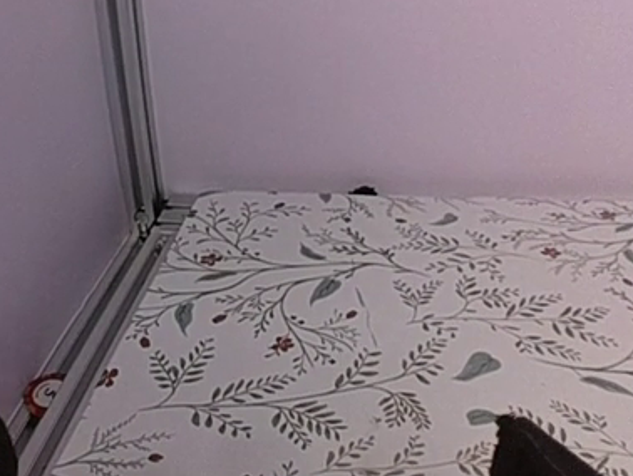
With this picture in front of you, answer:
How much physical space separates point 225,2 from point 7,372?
13.13 inches

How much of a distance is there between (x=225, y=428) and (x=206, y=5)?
336mm

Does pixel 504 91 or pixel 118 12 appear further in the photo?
pixel 504 91

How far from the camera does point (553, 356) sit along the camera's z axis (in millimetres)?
328

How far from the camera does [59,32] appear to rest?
0.368 m

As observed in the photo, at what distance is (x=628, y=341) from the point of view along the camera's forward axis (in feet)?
1.092

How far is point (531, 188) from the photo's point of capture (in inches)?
20.07

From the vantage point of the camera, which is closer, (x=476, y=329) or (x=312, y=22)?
(x=476, y=329)

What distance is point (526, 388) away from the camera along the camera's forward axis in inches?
12.12

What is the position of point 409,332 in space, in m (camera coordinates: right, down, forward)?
(0.058, 0.059, 0.351)

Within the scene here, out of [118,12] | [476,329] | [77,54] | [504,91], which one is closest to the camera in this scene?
[476,329]

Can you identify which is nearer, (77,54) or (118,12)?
(77,54)

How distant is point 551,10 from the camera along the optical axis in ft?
1.400

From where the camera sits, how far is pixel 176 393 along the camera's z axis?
0.308m

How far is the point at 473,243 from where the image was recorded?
0.435m

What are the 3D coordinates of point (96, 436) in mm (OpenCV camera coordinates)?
(-113, 108, 277)

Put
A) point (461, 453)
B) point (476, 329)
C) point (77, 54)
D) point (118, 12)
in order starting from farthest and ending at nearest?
point (118, 12) > point (77, 54) > point (476, 329) > point (461, 453)

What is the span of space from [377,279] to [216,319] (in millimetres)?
115

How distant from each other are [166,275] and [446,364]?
0.670 feet

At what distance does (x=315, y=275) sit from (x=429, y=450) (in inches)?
6.42

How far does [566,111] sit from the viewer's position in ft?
1.544

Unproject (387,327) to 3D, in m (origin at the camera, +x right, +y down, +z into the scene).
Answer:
(0.045, 0.056, 0.356)

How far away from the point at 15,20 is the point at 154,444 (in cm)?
27.1
